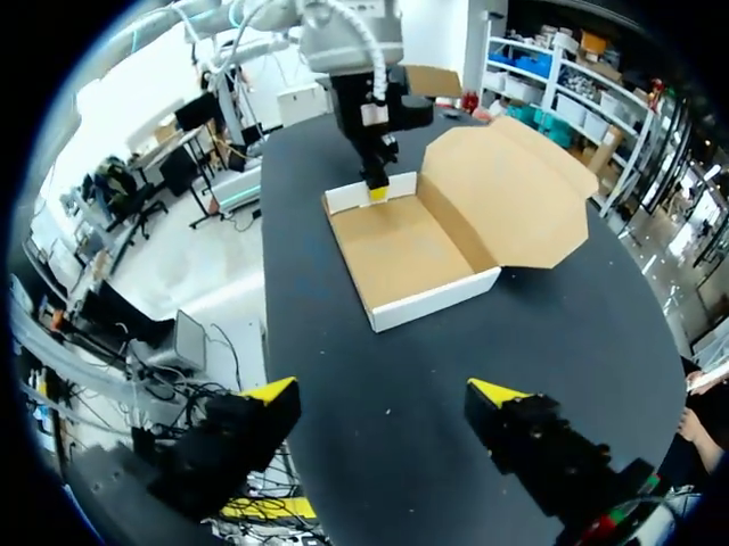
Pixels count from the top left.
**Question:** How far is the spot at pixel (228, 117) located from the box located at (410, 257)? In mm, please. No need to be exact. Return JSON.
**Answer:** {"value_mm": 1919}

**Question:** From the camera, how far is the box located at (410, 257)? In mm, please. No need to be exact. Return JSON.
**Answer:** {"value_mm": 286}

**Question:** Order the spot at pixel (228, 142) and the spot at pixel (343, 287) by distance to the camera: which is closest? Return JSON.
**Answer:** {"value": "spot at pixel (343, 287)"}

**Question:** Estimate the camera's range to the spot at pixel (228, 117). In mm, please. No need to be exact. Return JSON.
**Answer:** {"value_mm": 1134}

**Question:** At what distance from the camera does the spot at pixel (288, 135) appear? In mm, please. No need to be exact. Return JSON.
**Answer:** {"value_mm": 538}

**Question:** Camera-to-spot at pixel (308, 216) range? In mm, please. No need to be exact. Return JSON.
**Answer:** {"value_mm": 332}

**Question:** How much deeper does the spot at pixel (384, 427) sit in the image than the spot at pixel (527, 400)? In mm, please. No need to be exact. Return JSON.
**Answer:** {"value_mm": 119}

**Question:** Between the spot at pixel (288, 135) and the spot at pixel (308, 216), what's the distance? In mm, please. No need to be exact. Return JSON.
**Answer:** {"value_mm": 422}

